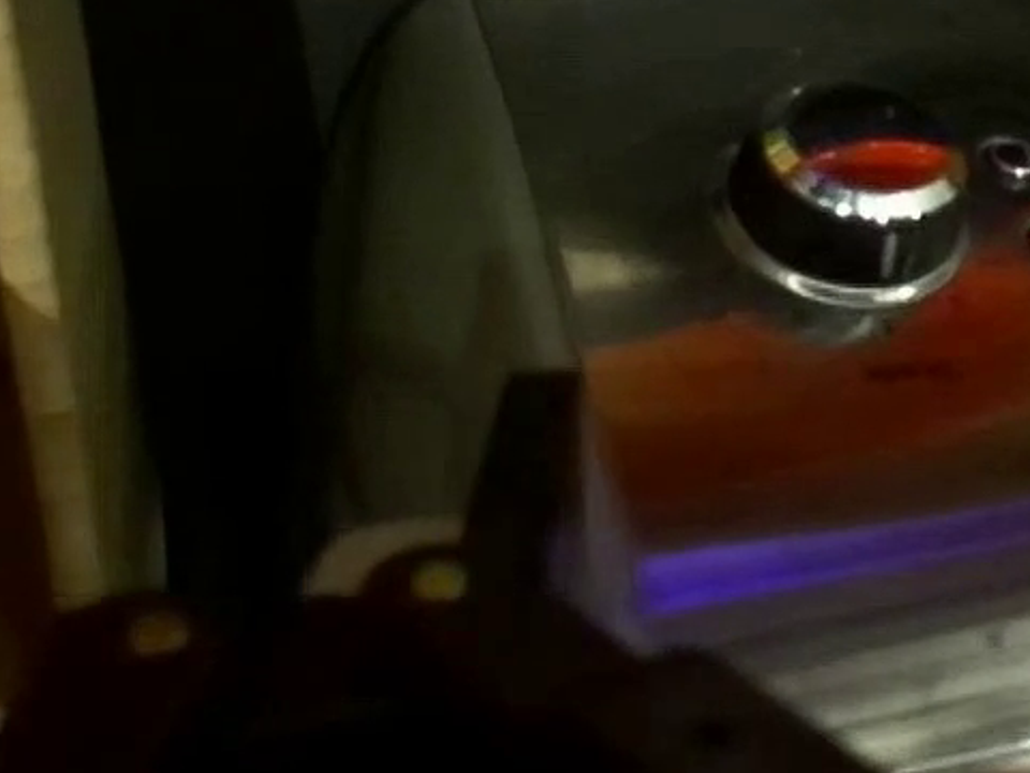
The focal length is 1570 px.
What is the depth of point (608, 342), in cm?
21.2
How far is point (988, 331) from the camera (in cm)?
22.5
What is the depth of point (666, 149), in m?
0.241
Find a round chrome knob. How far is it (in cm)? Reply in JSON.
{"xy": [848, 170], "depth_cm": 22.7}
